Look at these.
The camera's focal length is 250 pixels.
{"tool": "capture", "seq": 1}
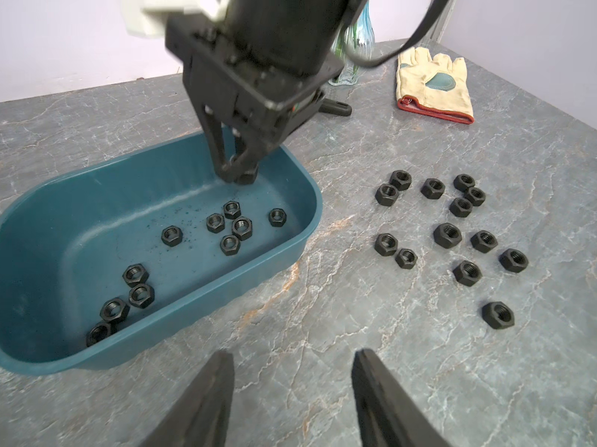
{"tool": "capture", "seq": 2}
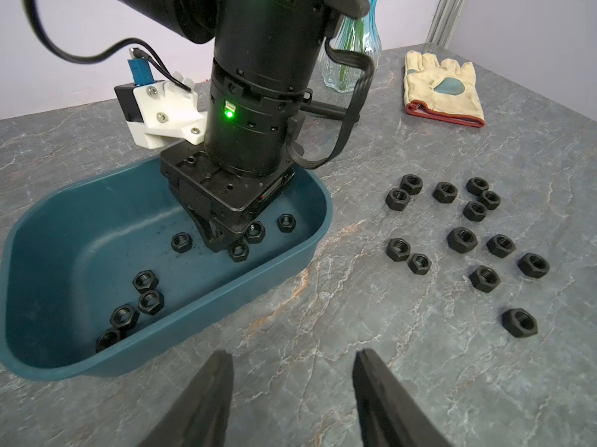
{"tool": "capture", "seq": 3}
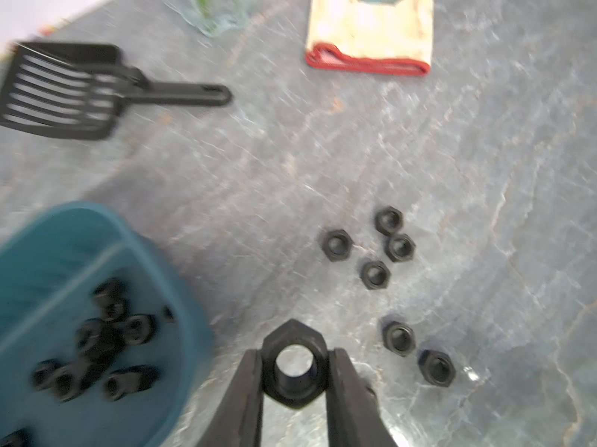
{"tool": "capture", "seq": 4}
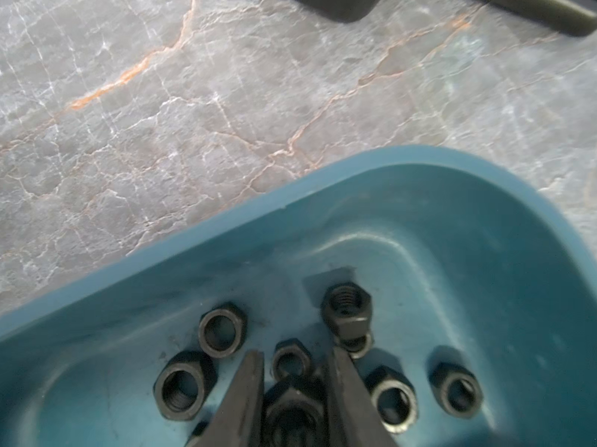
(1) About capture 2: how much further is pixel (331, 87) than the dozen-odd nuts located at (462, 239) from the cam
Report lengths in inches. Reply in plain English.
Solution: About 8.1 in.
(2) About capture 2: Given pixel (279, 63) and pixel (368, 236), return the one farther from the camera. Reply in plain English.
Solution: Probably pixel (368, 236).
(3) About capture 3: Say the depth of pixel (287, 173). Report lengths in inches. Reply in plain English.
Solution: I'd estimate 9.6 in.
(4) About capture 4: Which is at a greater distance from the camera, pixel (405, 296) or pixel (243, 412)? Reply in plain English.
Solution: Pixel (405, 296) lies farther out.
